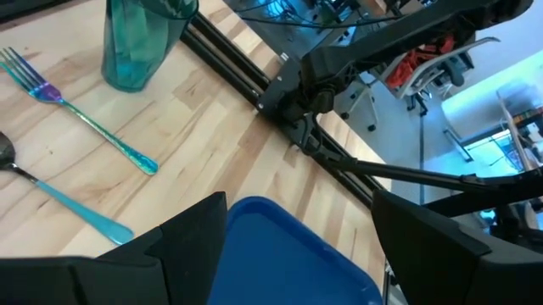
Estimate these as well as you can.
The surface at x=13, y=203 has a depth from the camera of 26.9 cm.
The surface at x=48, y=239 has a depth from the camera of 27.3 cm.
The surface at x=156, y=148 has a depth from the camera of 38.1 cm.
